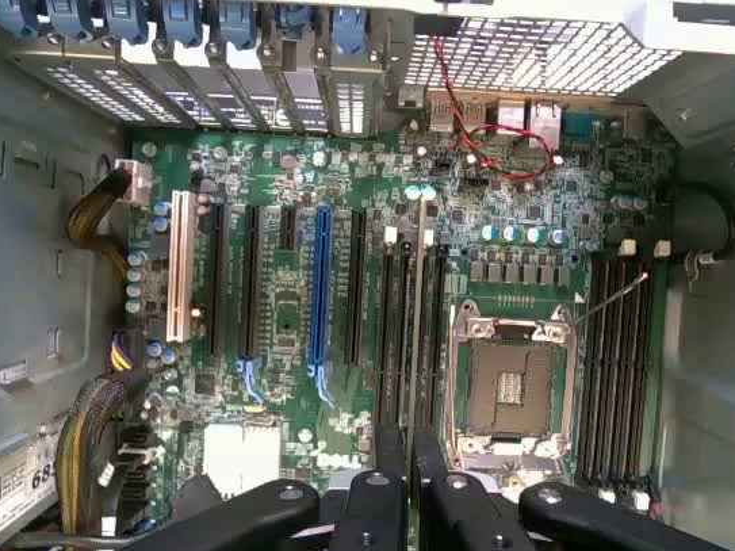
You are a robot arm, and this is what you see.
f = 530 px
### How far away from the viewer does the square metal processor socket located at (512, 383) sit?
Approx. 12.5 in

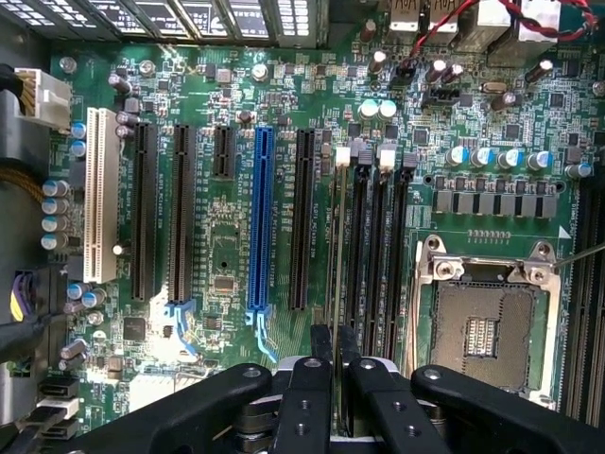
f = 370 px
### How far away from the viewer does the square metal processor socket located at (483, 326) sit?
Approx. 7.5 in

